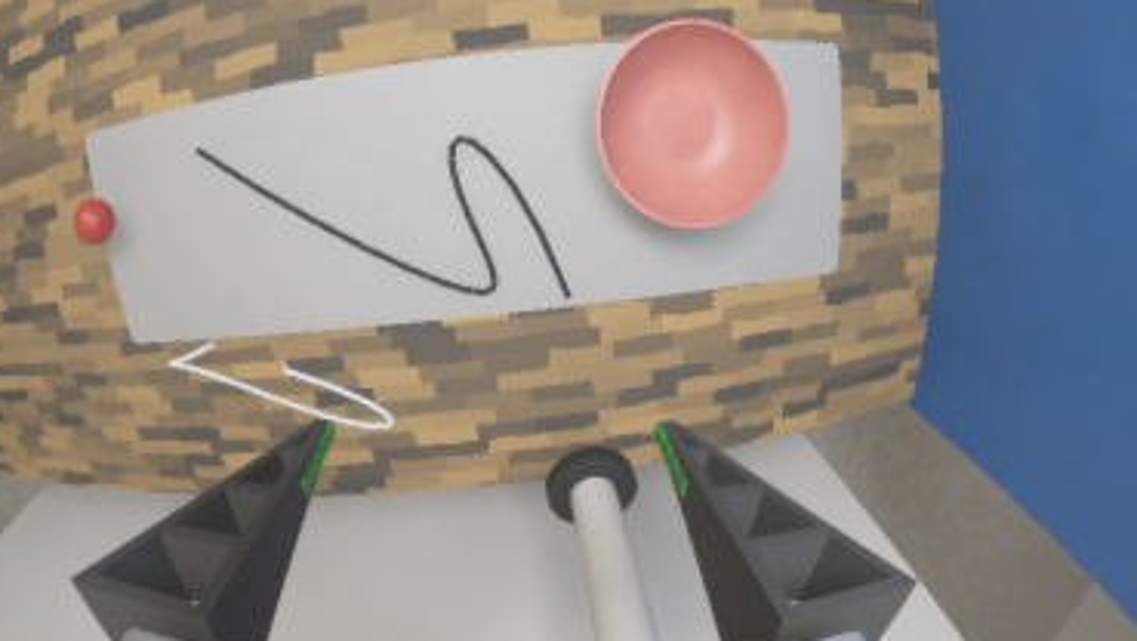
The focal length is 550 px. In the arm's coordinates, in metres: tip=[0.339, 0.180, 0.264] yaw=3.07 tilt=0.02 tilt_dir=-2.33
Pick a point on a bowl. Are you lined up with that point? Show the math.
Bowl: pixel (691, 124)
Where the gripper would land: (491, 212)
Gap right in the picture ≈ 0.161 m
Gap up in the picture ≈ 0.076 m
Picture right, in the arm's axes = (cos(yaw), sin(yaw)) = (cos(3.07), sin(3.07)) = (-0.997, 0.072)
Picture up, in the arm's axes = (-sin(yaw), cos(yaw)) = (-0.072, -0.997)
Move = gap right * picture right + gap up * picture up = 0.161 * (-0.997, 0.072) + 0.076 * (-0.072, -0.997) = (-0.166, -0.064) m
Goal = tip + move = (0.339, 0.180) + (-0.166, -0.064) = (0.173, 0.116) m
Length of the move = sqrt((-0.166)^2 + (-0.064)^2) = 0.178 m
Lined up (within 0.02 m)? 0.178 >= 0.02, so no
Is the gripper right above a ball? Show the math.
Ball: pixel (93, 220)
Where the gripper would land: (491, 212)
Gap right in the picture ≈ -0.352 m
Gap up in the picture ≈ 0.008 m
Picture right, in the arm's axes = (cos(yaw), sin(yaw)) = (cos(3.07), sin(3.07)) = (-0.997, 0.072)
Picture up, in the arm's axes = (-sin(yaw), cos(yaw)) = (-0.072, -0.997)
Move = gap right * picture right + gap up * picture up = -0.352 * (-0.997, 0.072) + 0.008 * (-0.072, -0.997) = (0.350, -0.033) m
Goal = tip + move = (0.339, 0.180) + (0.350, -0.033) = (0.689, 0.147) m
Length of the move = sqrt(0.350^2 + (-0.033)^2) = 0.352 m
Lined up (within 0.02 m)? 0.352 >= 0.02, so no
